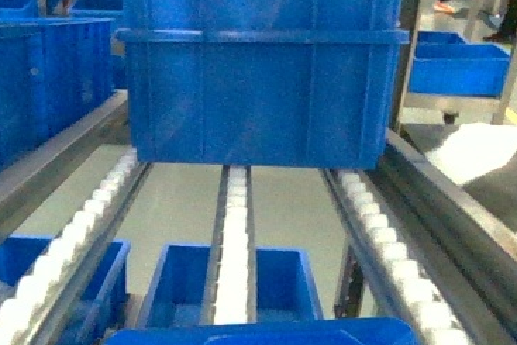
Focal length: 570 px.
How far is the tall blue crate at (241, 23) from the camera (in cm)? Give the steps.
Actual span ~ 33.1 cm
Edges: (120, 23), (396, 23)
Span in pixels = 396 - 120 = 276 px
Distance from the camera = focal length * actual span / span in pixels = 570 * 33.1 / 276 = 68.4 cm
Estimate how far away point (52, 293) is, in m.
0.447
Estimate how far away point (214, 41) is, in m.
0.689
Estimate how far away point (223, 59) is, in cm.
70.0
